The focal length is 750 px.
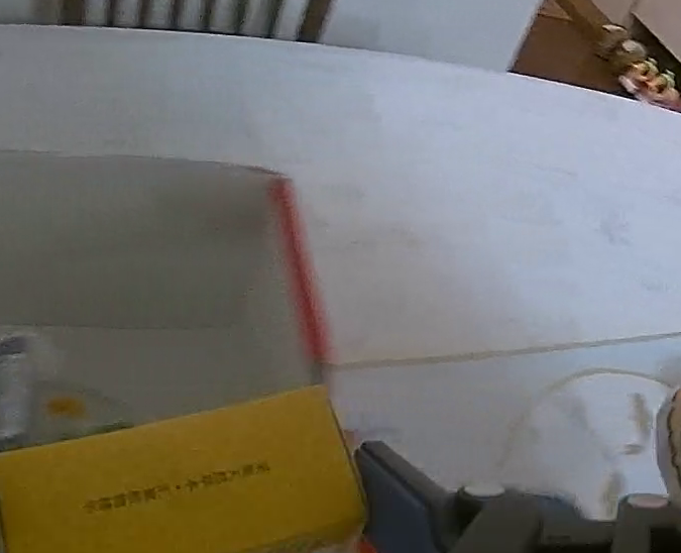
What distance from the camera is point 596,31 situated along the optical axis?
2.75 m

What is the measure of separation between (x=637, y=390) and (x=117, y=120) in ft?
1.27

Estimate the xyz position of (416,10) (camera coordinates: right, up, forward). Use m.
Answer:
(0.162, 0.515, 1.415)

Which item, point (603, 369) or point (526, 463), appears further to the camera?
point (603, 369)

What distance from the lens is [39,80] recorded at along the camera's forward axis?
18.82 inches

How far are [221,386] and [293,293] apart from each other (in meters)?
0.10

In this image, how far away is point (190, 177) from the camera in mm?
305

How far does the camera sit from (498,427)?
0.41 m

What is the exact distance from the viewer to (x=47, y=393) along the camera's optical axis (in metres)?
0.27

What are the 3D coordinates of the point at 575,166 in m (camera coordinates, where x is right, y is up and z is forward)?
(0.203, 0.092, 0.619)

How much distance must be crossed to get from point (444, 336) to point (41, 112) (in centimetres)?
29.2

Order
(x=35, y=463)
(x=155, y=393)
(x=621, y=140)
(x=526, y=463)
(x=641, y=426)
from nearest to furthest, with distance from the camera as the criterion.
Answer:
(x=35, y=463) → (x=155, y=393) → (x=526, y=463) → (x=641, y=426) → (x=621, y=140)

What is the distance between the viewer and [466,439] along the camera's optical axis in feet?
1.31

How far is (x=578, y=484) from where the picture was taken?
1.325 feet

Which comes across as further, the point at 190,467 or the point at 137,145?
the point at 137,145

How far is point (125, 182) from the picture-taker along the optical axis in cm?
29.9

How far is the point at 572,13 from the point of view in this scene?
2845 millimetres

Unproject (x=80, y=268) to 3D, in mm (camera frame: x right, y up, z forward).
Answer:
(-117, 4, 328)

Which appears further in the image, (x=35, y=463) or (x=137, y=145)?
(x=137, y=145)

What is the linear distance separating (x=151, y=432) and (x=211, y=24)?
3.748 ft

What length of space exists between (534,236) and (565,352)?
0.332 feet

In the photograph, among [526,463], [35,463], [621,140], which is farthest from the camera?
[621,140]

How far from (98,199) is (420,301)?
0.22m
